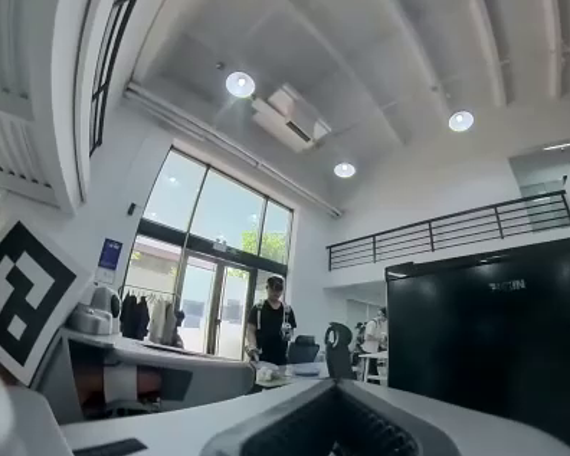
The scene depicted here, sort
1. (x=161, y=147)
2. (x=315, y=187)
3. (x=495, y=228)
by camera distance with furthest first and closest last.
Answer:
(x=315, y=187)
(x=161, y=147)
(x=495, y=228)

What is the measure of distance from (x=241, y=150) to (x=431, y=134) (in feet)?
14.511

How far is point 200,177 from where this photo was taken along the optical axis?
16.079 ft

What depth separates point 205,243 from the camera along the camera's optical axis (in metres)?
4.520

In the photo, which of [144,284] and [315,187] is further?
[315,187]

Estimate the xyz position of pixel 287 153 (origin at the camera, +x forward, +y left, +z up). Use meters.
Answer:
(5.661, -0.015, 1.905)

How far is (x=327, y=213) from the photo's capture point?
6.487 metres

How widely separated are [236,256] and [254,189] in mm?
1778

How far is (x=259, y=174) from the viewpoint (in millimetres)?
5432

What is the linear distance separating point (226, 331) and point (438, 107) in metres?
6.608

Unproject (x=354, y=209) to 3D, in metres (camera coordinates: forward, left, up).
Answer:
(5.874, -1.892, 0.560)

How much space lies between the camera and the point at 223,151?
16.397 feet

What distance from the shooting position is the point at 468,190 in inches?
144.99

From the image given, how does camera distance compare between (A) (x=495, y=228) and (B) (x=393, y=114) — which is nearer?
(A) (x=495, y=228)

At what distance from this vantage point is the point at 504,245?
9.220 ft

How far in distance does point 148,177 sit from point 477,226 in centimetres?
636.6

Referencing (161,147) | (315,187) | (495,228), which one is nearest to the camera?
(495,228)

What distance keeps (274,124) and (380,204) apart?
317.1 centimetres

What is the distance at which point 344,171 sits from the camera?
522.7cm

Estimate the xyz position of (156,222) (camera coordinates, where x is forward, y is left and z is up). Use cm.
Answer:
(407.8, 242.8, 17.5)

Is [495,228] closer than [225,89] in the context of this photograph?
Yes

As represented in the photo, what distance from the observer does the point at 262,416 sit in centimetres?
6.4

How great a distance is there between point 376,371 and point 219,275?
140.11 inches
